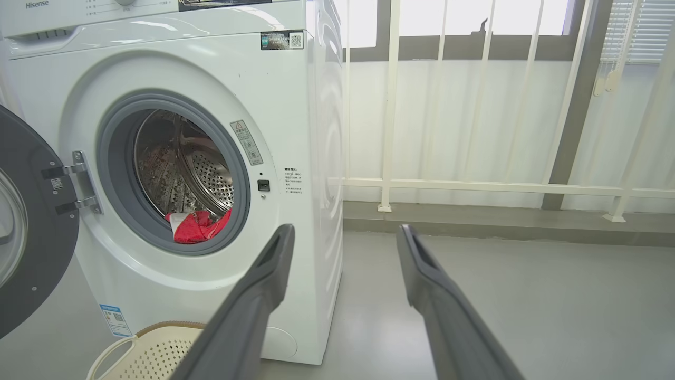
Q1. Camera distance of the point at (352, 272)? Report lengths in mm. A rough figure will do.
A1. Estimated at 1046 mm.

Q2. How much distance separates the camera from the point at (456, 142)? Report lengths in mm. A rough figure will do.
A2. Maybe 1385 mm.

Q3. depth from camera for the point at (504, 102)
Report lengths in mm. A rough figure will do.
A3. Close to 1267 mm.

Q4. How much more distant than the point at (318, 19) is the point at (212, 290)? Report lengths in mm. A rough figure will do.
A4. 158 mm, approximately.

